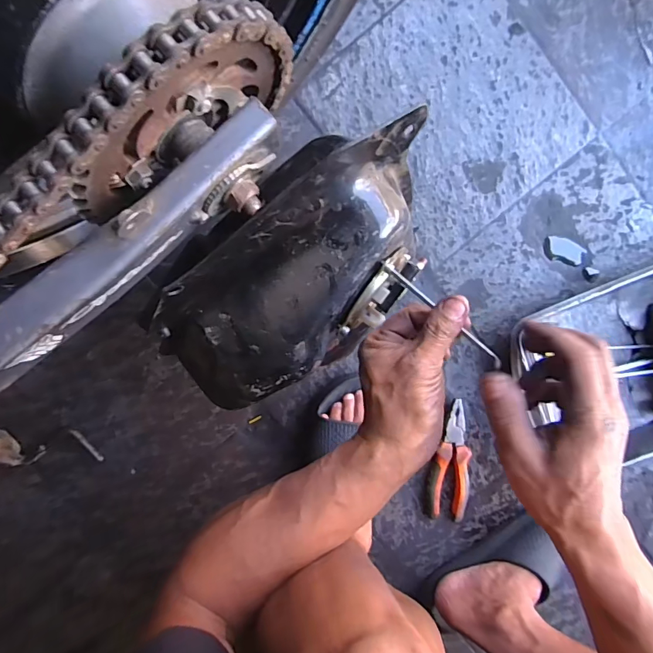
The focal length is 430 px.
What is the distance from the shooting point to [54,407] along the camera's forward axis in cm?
58.0

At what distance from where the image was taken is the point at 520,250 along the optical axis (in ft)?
1.940

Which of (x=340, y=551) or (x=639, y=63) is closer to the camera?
(x=340, y=551)

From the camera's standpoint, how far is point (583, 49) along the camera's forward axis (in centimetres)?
57.3

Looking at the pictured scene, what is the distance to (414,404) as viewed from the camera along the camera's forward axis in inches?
11.82

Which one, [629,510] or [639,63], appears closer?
[639,63]

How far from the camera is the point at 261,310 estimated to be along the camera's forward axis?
334 mm

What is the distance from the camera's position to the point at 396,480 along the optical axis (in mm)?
321

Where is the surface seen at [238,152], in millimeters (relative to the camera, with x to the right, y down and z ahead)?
(-50, -99, 245)

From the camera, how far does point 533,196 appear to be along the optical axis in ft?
1.920

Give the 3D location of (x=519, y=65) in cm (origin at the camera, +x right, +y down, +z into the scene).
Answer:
(25.4, -34.5, 56.8)

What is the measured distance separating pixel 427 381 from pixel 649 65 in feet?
1.959

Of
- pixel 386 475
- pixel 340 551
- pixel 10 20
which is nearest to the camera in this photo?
pixel 10 20

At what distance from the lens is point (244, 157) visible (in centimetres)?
25.1

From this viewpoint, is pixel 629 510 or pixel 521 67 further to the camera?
pixel 629 510

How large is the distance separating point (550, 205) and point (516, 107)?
0.138 m

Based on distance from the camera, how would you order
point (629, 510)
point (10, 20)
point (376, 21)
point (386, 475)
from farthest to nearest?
point (629, 510), point (376, 21), point (386, 475), point (10, 20)

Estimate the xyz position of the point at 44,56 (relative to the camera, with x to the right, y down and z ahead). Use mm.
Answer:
(-137, -132, 211)

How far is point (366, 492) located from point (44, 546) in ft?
1.807

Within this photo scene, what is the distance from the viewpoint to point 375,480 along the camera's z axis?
319mm

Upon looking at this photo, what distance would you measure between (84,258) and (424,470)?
0.525m

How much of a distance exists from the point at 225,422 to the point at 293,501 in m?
0.292

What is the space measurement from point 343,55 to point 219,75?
1.297ft
